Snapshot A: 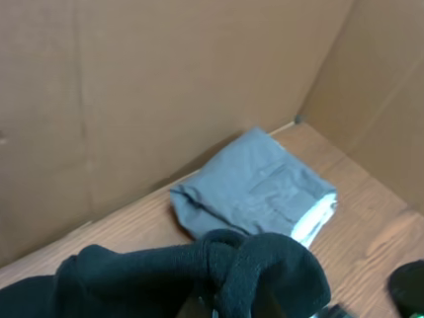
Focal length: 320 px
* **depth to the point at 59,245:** 56.1 cm
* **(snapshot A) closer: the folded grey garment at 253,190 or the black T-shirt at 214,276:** the black T-shirt
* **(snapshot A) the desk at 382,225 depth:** 75.5 cm
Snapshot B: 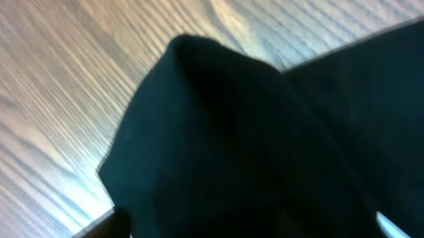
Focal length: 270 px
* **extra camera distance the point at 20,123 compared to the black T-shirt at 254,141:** 3.6 cm
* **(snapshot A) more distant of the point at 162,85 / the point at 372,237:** the point at 372,237
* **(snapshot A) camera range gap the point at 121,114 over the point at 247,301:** 41.5 cm
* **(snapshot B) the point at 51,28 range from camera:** 19.4 cm
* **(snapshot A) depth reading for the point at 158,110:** 53.5 cm
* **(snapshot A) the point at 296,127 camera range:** 96.0 cm
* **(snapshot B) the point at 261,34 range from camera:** 17.1 cm
